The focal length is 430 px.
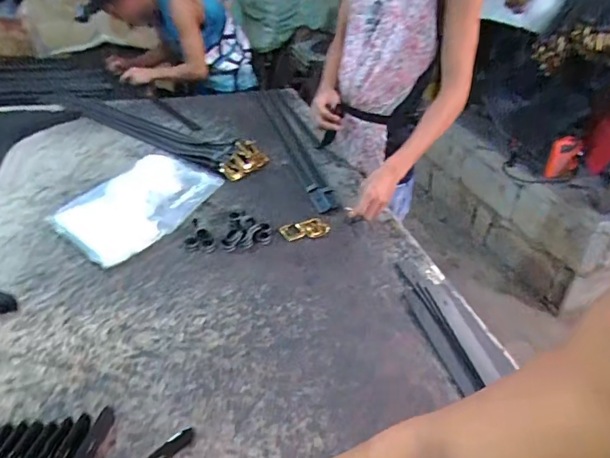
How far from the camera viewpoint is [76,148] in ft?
4.280

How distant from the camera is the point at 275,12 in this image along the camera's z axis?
2.366 metres

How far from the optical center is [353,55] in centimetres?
121.1

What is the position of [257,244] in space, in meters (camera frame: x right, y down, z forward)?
(-0.101, 0.034, 0.920)

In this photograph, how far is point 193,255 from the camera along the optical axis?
88.8 cm

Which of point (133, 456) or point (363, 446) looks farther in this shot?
point (133, 456)

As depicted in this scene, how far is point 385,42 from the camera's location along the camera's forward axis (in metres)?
1.164

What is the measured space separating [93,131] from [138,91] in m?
0.450

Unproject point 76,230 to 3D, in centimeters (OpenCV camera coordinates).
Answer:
(-47.2, 0.3, 89.7)

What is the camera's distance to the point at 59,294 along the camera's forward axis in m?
0.786

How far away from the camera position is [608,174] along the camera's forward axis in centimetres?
180.5

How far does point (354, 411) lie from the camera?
1.989 feet

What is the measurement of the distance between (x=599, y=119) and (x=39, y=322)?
214.2cm

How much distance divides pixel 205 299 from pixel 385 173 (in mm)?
510

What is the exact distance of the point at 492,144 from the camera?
215.6 cm

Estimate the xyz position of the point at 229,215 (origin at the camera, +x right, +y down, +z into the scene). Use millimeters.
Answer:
(-170, -30, 977)

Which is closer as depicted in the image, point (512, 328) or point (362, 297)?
point (362, 297)

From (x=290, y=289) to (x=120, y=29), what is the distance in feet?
6.293

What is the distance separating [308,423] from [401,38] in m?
0.968

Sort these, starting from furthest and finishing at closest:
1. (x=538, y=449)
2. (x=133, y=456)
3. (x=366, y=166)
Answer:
(x=366, y=166) → (x=133, y=456) → (x=538, y=449)

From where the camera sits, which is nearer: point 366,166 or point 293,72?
point 366,166

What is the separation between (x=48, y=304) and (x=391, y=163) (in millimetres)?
764

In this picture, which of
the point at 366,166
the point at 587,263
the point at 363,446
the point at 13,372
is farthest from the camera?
the point at 587,263
